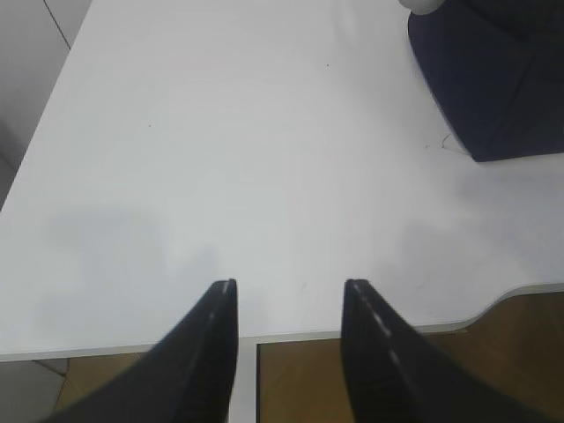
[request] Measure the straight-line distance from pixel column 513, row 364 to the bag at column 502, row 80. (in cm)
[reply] 99.9 centimeters
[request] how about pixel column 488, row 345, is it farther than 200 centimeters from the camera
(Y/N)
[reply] N
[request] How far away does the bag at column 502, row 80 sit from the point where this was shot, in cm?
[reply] 32.9 centimeters
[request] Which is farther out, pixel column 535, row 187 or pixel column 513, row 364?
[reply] Pixel column 513, row 364
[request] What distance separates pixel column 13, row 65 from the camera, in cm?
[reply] 79.2 centimeters
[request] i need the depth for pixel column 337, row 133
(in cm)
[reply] 45.3 centimeters
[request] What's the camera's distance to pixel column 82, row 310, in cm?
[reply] 36.0 centimeters
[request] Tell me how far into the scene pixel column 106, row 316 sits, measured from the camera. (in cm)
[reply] 35.4 centimeters
